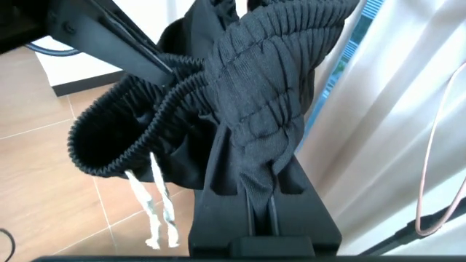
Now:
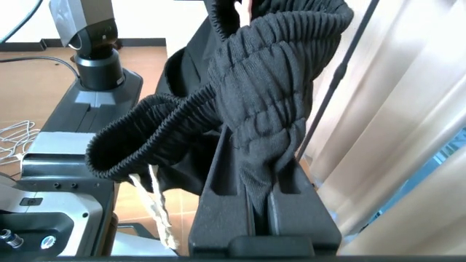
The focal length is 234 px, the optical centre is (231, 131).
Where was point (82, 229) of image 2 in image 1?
out of view
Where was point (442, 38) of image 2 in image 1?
out of view
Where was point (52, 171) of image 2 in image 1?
out of view
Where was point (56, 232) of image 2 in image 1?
out of view
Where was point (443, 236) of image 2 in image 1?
[339, 166]
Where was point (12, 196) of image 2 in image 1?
out of view
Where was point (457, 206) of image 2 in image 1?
[343, 139]
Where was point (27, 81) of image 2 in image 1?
out of view
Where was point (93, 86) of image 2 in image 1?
out of view
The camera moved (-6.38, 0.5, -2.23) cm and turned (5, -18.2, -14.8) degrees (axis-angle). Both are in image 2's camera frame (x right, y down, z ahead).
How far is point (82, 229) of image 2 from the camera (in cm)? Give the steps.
Match in image 1: out of view, so can't triangulate
Estimated depth ≈ 32.7 cm
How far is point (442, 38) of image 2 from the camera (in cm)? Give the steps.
Match in image 1: out of view, so can't triangulate
Estimated depth ≈ 60.0 cm
